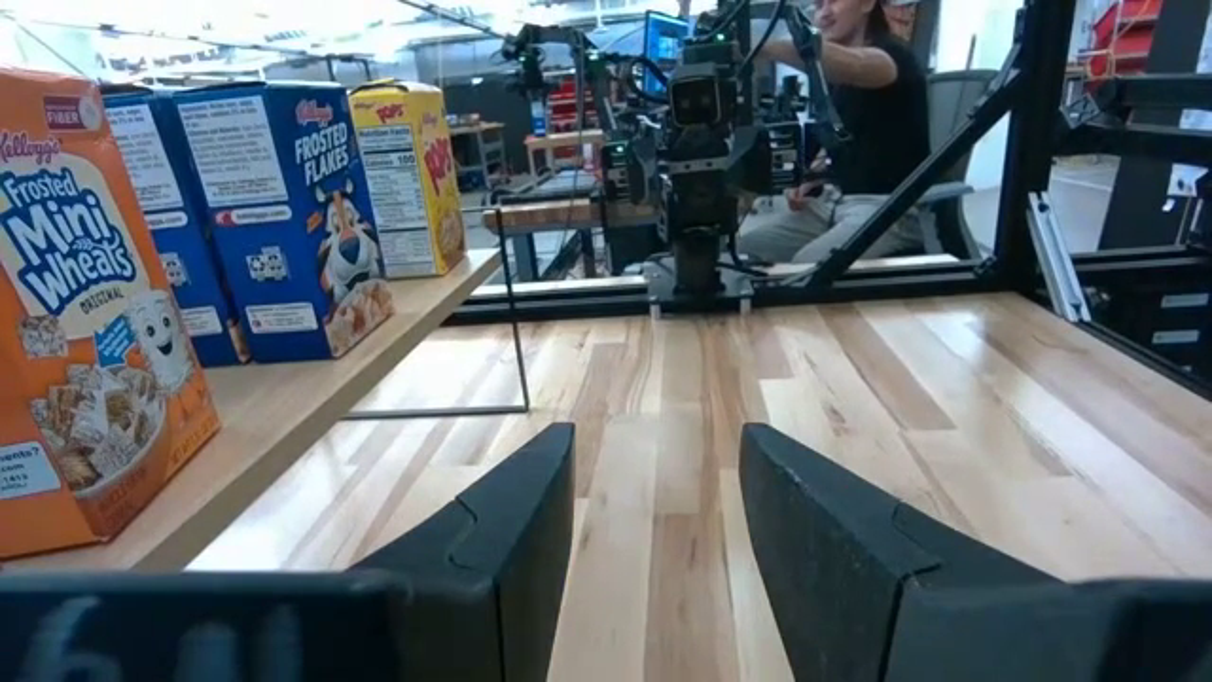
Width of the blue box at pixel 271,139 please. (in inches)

3.0

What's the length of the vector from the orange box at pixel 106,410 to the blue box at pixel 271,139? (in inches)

5.0

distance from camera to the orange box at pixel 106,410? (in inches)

6.9

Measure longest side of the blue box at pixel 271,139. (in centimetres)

11.7

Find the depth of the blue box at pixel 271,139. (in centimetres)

24.9

